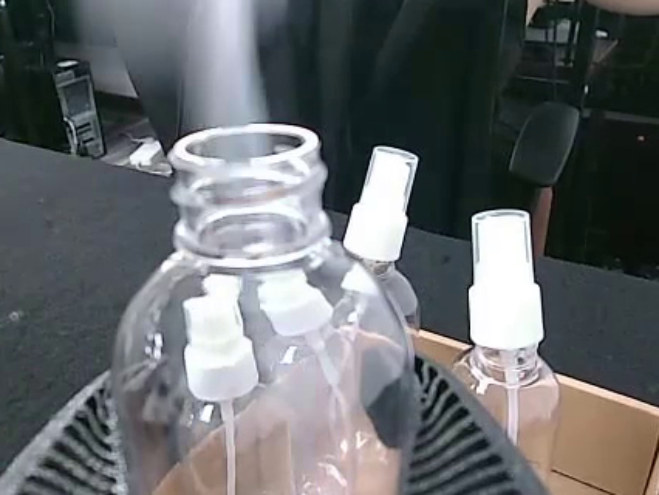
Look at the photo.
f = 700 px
Input: What's the z-distance of the box at (610, 450) from the camera, in metres? Answer in JSON.
Output: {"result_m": 0.333}
Input: Distance, point (8, 313) to the box at (610, 450), in metres? Answer in JSON.
Output: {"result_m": 0.370}
Input: Can you see whether point (51, 59) or point (109, 300) is farther from the camera? Answer in JSON.
Output: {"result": "point (51, 59)"}
